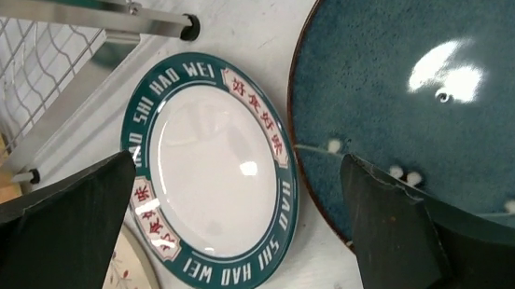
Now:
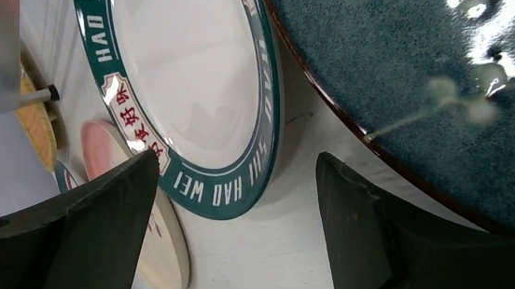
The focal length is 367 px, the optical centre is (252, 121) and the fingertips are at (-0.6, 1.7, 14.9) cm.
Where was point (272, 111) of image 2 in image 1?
[289, 224]
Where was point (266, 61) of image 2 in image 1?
[289, 195]
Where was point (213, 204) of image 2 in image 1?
[221, 284]
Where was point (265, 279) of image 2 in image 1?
out of view
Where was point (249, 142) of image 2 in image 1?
[260, 239]
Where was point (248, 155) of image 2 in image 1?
[258, 248]
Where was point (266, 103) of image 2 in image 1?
[281, 217]
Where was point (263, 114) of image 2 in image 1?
[277, 223]
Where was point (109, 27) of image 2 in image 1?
[146, 144]
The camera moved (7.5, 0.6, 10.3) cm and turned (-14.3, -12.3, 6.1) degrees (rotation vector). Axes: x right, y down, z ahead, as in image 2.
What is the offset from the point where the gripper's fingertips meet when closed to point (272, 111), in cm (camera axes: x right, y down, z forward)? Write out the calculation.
In image 1: (289, 224)
Lens distortion: small
With the camera's turn undone = (289, 224) rotated by (14.3, 12.3, -6.1) degrees = (375, 123)
Disparity in x = 375 - 272 = 103 px
Pixels from centre = 375 - 252 = 123 px
Depth = (focal length * move right - pixels from centre * move ahead) / disparity = (367 * 7.5 - 123 * 10.3) / 103 = (2752.5 - 1266.9) / 103 = 1485.6 / 103 = 14.4 cm
Right of the camera = (x - centre x) * depth / focal length = (272 - 252) * 14.4 / 367 = 0.8 cm
Down from the camera = (y - centre y) * depth / focal length = (111 - 121) * 14.4 / 367 = -0.4 cm
From the fingertips = (right, down, depth) - fingertips = (0.8, -0.4, 14.4) - (-0.6, 1.7, 14.9) = (1.4, -2.1, -0.5) cm
Between the fingers? maybe
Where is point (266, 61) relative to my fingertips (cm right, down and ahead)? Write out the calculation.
In image 1: (289, 195)
Lens distortion: small
With the camera's turn undone = (289, 195) rotated by (14.3, 12.3, -6.1) degrees = (374, 95)
Disparity in x = 374 - 266 = 108 px
Pixels from centre = 374 - 252 = 122 px
Depth = (focal length * move right - pixels from centre * move ahead) / disparity = (367 * 7.5 - 122 * 10.3) / 108 = (2752.5 - 1256.6) / 108 = 1495.9 / 108 = 13.9 cm
Right of the camera = (x - centre x) * depth / focal length = (266 - 252) * 13.9 / 367 = 0.5 cm
Down from the camera = (y - centre y) * depth / focal length = (61 - 121) * 13.9 / 367 = -2.3 cm
From the fingertips = (right, down, depth) - fingertips = (0.5, -2.3, 13.9) - (-0.6, 1.7, 14.9) = (1.1, -4.0, -1.0) cm
Between the fingers? no
